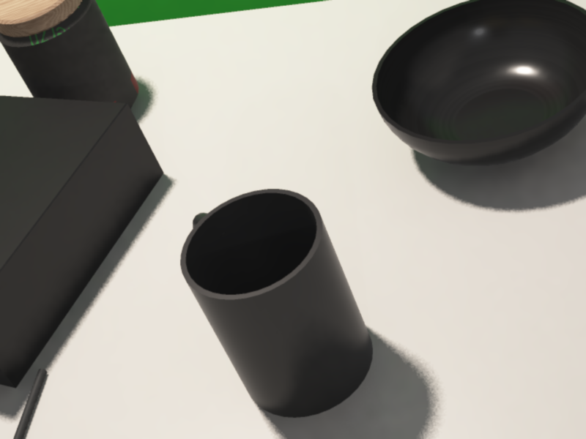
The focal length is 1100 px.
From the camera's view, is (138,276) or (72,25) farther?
(72,25)

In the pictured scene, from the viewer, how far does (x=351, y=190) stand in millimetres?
711

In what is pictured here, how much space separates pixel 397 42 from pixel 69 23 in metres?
0.238

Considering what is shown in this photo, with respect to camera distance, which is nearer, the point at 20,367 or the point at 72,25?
the point at 20,367

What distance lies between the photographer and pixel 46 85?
0.808 meters

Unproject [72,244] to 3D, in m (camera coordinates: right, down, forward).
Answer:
(-0.142, 0.016, 0.707)

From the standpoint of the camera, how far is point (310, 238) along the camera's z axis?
1.937 ft

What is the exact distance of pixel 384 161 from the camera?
72.1cm

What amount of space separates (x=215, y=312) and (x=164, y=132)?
0.991 ft

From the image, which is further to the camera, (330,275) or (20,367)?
(20,367)

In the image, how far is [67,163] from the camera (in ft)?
2.332

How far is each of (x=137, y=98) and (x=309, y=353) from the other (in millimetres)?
368

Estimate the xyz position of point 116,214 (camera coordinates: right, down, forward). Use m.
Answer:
(-0.120, -0.003, 0.742)

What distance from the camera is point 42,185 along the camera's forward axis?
70.2 centimetres

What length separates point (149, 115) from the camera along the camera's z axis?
2.760ft

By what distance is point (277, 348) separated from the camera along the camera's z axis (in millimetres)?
554

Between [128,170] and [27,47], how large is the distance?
0.124 metres

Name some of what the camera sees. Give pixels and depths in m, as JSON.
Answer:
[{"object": "mug", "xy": [288, 321], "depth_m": 0.543}]
